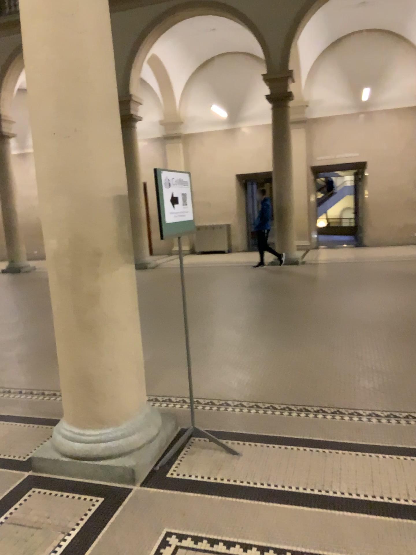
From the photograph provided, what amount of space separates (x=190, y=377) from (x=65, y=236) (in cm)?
222

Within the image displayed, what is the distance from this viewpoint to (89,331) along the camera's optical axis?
109 inches

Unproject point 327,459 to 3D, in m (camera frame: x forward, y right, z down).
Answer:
(2.84, 0.74, 1.15)

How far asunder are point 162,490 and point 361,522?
42.0 inches

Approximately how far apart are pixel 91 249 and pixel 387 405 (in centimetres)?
247

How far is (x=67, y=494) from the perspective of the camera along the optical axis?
8.70ft

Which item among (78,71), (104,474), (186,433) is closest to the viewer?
(78,71)

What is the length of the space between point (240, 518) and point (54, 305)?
160 cm

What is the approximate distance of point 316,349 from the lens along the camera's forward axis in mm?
4875

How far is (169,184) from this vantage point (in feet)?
9.00

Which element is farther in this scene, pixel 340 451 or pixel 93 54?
pixel 340 451

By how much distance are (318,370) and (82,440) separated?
2327mm

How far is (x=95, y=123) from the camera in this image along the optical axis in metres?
2.65

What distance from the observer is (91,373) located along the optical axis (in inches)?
111

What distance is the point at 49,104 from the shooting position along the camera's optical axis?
8.57ft

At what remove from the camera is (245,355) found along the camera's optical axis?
4.88 m

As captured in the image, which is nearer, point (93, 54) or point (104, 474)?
point (93, 54)

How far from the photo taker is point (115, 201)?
2.76 m

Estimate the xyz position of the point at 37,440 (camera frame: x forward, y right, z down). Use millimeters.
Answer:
(3346, -1228, 1217)

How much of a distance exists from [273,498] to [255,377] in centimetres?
181

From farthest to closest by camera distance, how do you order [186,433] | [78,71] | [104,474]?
[186,433] → [104,474] → [78,71]

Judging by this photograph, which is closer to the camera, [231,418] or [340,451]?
[340,451]

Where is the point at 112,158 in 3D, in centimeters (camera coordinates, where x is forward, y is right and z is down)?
(273, -56, -67)
